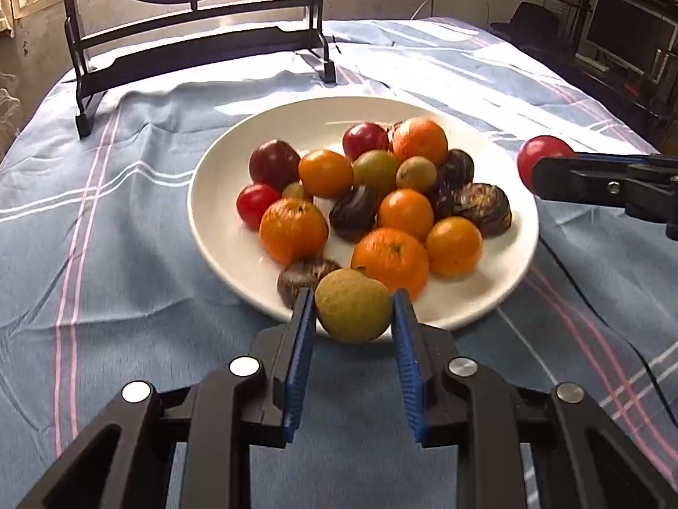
### To get the white plate at (315, 122) onto the blue cloth at (80, 285), is the required image direction down or up?
down

### Would the robot find the greenish fruit at (354, 303) too wide for its fingers, which open to 5.3 centimeters? Reply YES or NO.
NO

### To reach the red fruit at (254, 199), which is stationary, would the greenish fruit at (354, 303) move closer to the camera or farther from the camera?
farther

